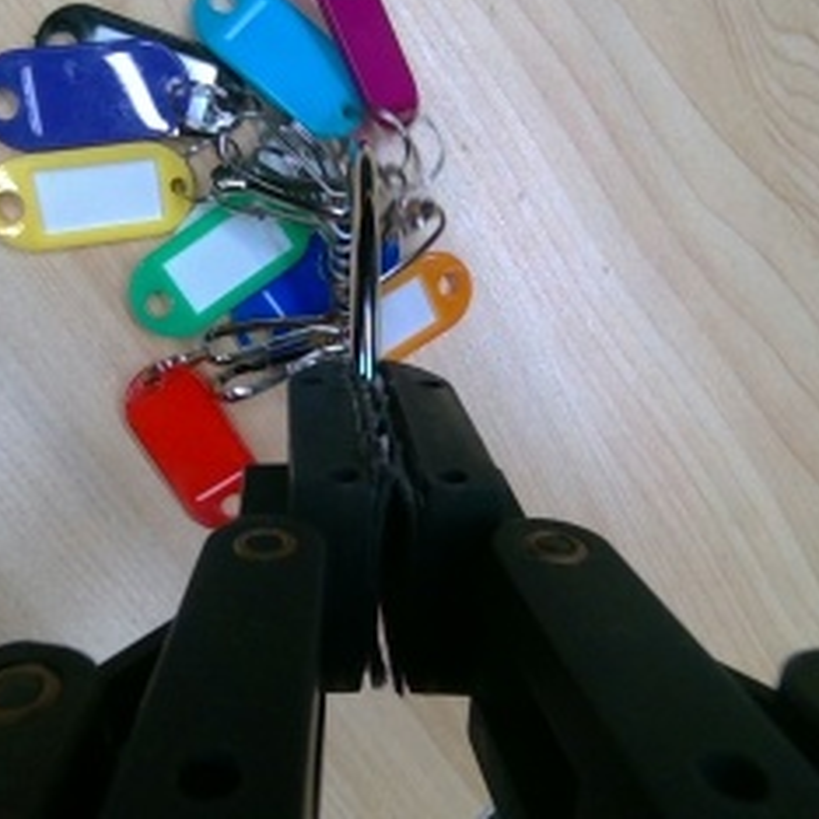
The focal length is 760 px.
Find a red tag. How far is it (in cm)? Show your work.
Pixel: (183, 432)
Edges: (159, 464), (226, 420)
Apparent span = sqrt((226 - 159)**2 + (464 - 420)**2) = 80 px
Physical span ~ 2.0 cm
Distance = focal length * physical span / apparent span = 760 * 2.0 / 80 = 19.0 cm
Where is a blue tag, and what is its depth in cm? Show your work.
Pixel: (85, 92)
Edges: (78, 48), (86, 145)
Apparent span = sqrt((86 - 78)**2 + (145 - 48)**2) = 97 px
Physical span ~ 2.1 cm
Distance = focal length * physical span / apparent span = 760 * 2.1 / 97 = 16.5 cm
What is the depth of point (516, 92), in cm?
19.8
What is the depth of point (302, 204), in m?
0.18
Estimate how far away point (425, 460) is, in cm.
8.5
